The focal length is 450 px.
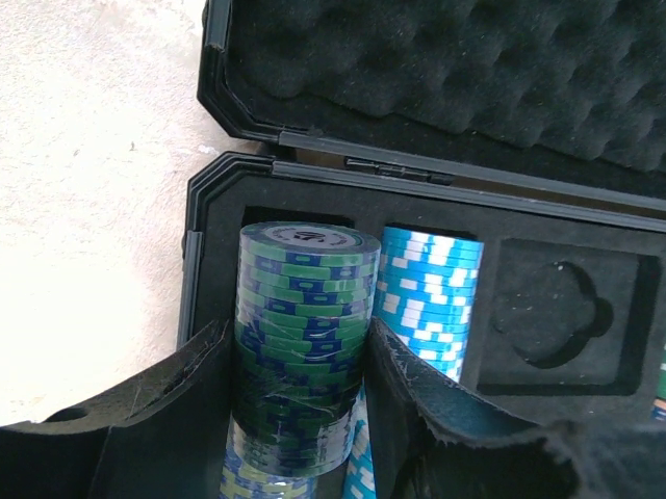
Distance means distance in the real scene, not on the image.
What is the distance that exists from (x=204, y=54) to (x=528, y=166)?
0.129m

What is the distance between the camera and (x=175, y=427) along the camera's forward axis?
0.265ft

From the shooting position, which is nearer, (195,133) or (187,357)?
(187,357)

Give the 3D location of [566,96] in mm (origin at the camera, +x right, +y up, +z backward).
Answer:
(89, 58, -171)

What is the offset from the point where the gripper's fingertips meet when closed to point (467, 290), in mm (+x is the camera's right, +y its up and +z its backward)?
(59, 12, -14)

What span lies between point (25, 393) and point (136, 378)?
13.5 centimetres

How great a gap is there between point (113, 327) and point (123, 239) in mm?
39

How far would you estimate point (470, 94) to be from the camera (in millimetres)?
164

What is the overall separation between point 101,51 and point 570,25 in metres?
0.175

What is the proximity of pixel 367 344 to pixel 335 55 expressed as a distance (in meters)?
0.093

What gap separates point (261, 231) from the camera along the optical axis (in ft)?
0.410

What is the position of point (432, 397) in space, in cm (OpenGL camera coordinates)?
(1.8, -2.7, -8.2)

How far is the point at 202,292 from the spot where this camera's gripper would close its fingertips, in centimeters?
3.6

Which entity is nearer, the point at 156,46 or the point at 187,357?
the point at 187,357

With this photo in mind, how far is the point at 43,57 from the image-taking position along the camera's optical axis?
0.171m

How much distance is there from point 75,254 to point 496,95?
179mm

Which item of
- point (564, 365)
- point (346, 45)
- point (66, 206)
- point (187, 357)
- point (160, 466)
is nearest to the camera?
point (160, 466)

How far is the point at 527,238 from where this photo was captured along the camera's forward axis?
186 millimetres

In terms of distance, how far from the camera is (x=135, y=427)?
64 mm

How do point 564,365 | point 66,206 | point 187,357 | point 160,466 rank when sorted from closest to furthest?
point 160,466 < point 187,357 < point 66,206 < point 564,365

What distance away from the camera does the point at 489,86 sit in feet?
0.535

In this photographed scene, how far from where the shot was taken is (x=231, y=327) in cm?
13.3

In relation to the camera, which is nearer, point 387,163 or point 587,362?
point 387,163

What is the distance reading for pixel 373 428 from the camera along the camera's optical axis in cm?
11.8

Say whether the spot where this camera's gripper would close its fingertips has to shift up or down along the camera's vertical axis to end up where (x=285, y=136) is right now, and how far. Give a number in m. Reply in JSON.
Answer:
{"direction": "up", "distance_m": 0.063}

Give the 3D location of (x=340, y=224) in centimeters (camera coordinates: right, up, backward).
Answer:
(0.3, 0.9, -16.5)

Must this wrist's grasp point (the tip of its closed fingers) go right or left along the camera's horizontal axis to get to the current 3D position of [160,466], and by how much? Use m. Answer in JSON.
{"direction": "left", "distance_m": 0.018}
